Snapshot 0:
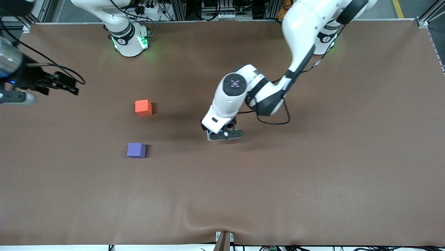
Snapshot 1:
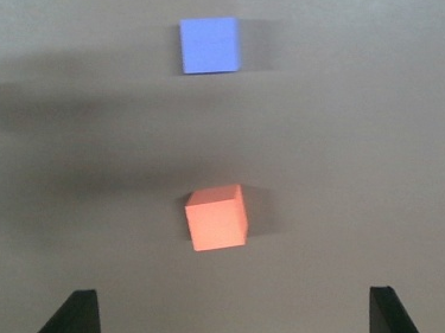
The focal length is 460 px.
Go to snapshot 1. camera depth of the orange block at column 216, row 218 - 56.8 cm.
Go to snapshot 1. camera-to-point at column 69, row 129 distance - 61.8 cm.
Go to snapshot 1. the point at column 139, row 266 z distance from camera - 66.6 cm.
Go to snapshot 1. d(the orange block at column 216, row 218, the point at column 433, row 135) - 29.3 cm.
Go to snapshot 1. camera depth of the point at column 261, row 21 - 54.7 cm.
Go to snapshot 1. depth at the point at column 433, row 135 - 56.2 cm.
